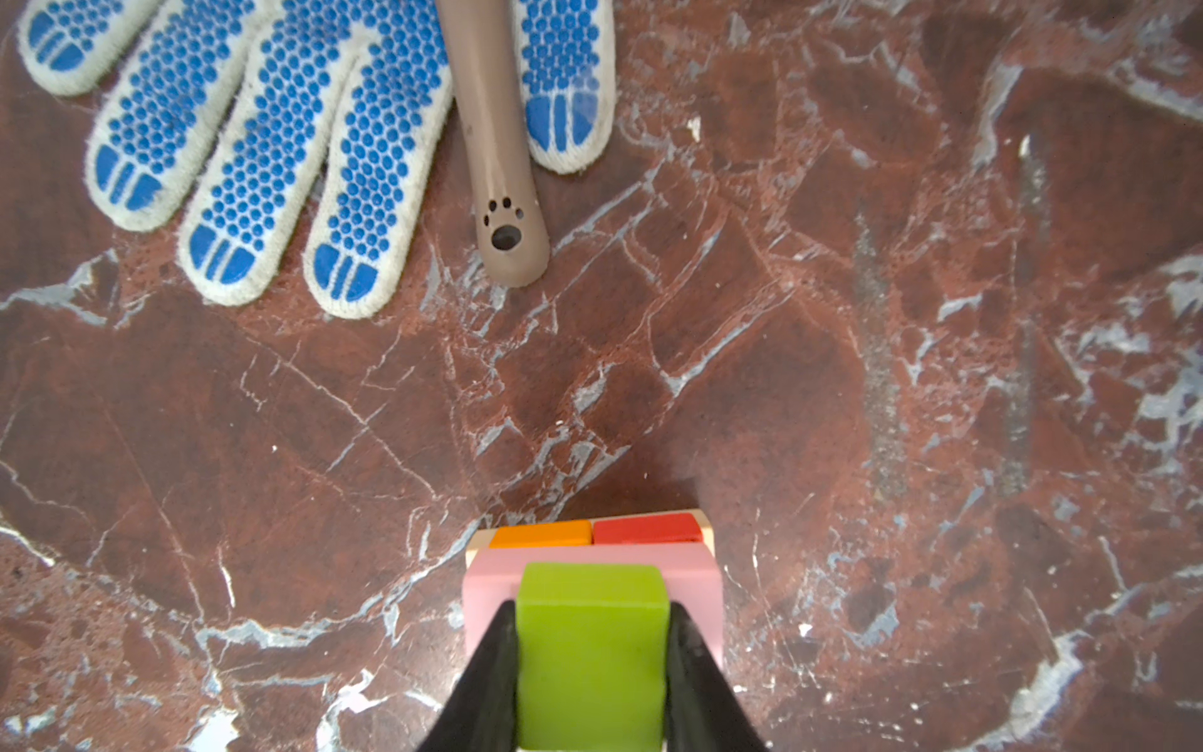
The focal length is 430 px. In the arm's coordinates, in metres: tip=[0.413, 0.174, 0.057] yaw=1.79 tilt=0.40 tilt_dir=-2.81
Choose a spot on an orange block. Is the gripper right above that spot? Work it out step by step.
Orange block: pixel (541, 533)
Where the gripper would land: (581, 621)
Gap right in the picture ~ -0.013 m
Gap up in the picture ~ 0.008 m
Picture right, in the arm's axes = (cos(yaw), sin(yaw)) = (cos(1.79), sin(1.79)) = (-0.217, 0.976)
Picture up, in the arm's axes = (-sin(yaw), cos(yaw)) = (-0.976, -0.217)
Move = gap right * picture right + gap up * picture up = -0.013 * (-0.217, 0.976) + 0.008 * (-0.976, -0.217) = (-0.005, -0.014) m
Target = tip + move = (0.413, 0.174) + (-0.005, -0.014) = (0.408, 0.160) m
Distance to move = sqrt((-0.005)**2 + (-0.014)**2) = 0.015 m
Lined up (within 0.02 m)? 0.015 < 0.02, so yes
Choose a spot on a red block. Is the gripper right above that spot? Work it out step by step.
Red block: pixel (647, 528)
Where the gripper would land: (581, 621)
Gap right in the picture ~ 0.017 m
Gap up in the picture ~ 0.009 m
Picture right, in the arm's axes = (cos(yaw), sin(yaw)) = (cos(1.79), sin(1.79)) = (-0.217, 0.976)
Picture up, in the arm's axes = (-sin(yaw), cos(yaw)) = (-0.976, -0.217)
Move = gap right * picture right + gap up * picture up = 0.017 * (-0.217, 0.976) + 0.009 * (-0.976, -0.217) = (-0.012, 0.015) m
Target = tip + move = (0.413, 0.174) + (-0.012, 0.015) = (0.401, 0.189) m
Distance to move = sqrt((-0.012)**2 + 0.015**2) = 0.019 m
Lined up (within 0.02 m)? 0.019 < 0.02, so yes
